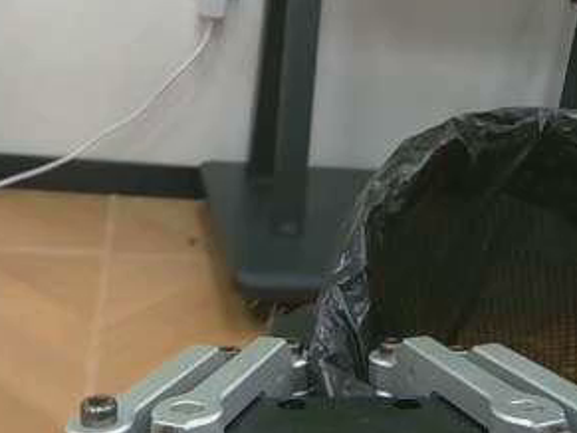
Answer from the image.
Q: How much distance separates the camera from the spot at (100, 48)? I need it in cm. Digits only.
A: 122.9
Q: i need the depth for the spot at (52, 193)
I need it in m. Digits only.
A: 1.287
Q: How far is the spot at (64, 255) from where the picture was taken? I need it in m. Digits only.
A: 1.084
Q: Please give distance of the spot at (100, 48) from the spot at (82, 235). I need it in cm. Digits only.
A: 30.3
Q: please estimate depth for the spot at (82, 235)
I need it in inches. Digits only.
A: 45.5
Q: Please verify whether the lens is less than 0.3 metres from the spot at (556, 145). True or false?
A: true
